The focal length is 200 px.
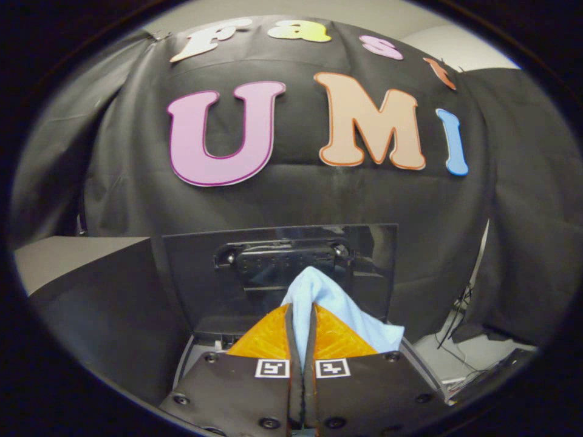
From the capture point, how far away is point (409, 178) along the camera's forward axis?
44.7 centimetres

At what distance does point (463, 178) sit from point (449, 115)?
273mm

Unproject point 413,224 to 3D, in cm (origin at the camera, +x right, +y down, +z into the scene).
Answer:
(33.2, 1.5, 47.2)

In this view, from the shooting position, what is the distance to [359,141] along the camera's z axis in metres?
0.404

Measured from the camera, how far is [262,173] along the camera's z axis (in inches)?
16.60

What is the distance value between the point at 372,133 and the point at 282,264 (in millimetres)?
389

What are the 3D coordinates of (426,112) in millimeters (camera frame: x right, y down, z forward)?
(405, -388, 422)

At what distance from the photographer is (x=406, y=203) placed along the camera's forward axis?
459mm

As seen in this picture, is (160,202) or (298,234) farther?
(160,202)

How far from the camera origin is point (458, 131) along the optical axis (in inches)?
17.71

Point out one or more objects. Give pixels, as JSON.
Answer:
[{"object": "pale floor", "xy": [471, 352]}]

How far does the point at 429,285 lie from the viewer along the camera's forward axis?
20.35 inches

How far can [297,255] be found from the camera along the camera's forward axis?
0.828 ft

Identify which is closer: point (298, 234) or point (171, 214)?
point (298, 234)

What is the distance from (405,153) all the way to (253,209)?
41.4cm

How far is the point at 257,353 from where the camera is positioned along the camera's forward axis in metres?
0.069

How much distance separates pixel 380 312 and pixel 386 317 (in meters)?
0.024

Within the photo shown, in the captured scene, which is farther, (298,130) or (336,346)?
(298,130)
